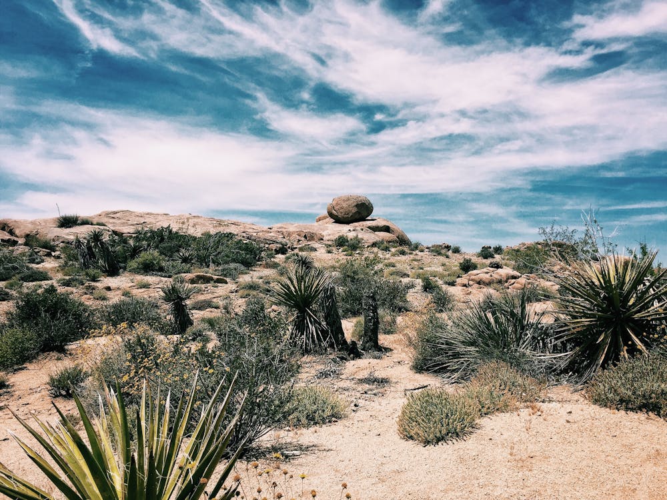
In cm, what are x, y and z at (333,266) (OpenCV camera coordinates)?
(-2, 96, 2361)

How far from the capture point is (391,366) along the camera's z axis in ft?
32.7

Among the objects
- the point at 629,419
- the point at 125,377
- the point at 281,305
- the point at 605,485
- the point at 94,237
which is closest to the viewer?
the point at 605,485

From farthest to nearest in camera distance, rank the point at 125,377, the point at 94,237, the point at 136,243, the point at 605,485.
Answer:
the point at 136,243
the point at 94,237
the point at 125,377
the point at 605,485

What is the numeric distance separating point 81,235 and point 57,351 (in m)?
24.3

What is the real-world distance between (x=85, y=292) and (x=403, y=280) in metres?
16.0

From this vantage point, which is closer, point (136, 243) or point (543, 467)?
point (543, 467)

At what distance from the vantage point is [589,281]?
7.07 metres

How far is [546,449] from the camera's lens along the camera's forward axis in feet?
15.6

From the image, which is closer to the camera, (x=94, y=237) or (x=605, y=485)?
(x=605, y=485)

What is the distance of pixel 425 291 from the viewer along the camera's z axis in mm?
19922

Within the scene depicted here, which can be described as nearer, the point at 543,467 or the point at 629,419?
the point at 543,467

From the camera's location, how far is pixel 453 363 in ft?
28.2

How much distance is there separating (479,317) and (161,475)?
729 centimetres

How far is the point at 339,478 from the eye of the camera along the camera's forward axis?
4656mm

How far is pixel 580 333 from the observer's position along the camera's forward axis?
729cm

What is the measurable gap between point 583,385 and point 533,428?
2122 mm

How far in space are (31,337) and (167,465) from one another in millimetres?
10563

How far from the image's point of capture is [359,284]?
1697 cm

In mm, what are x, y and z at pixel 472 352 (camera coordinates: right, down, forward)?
(2919, 2149, 8445)

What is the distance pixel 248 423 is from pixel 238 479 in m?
2.35

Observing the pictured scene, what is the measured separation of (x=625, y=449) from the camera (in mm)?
4562

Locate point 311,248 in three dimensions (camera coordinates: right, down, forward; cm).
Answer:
(-204, -15, 3678)
